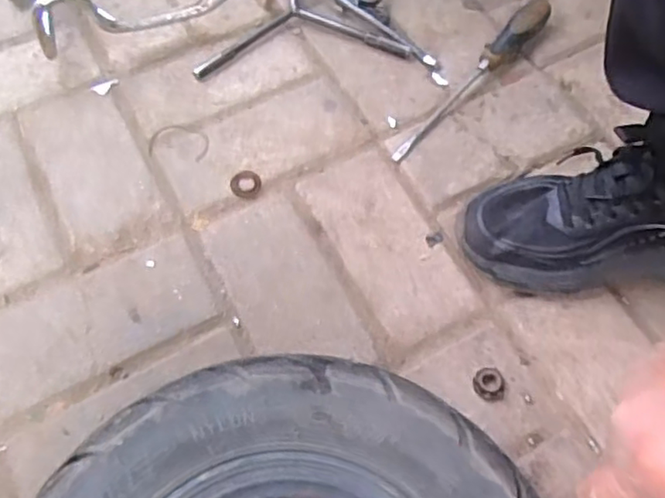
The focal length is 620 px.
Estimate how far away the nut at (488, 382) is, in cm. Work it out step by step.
Edges: (489, 367), (489, 401)
True span: about 2.8 cm
Span in the image = 401 - 367 = 34 px
Depth = focal length * true span / span in the image = 620 * 2.8 / 34 = 51.1 cm
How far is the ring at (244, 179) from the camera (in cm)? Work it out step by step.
Edges: (229, 184), (261, 184)
True span: about 3.0 cm
Span in the image = 261 - 229 = 32 px
Depth = focal length * true span / span in the image = 620 * 3.0 / 32 = 58.1 cm
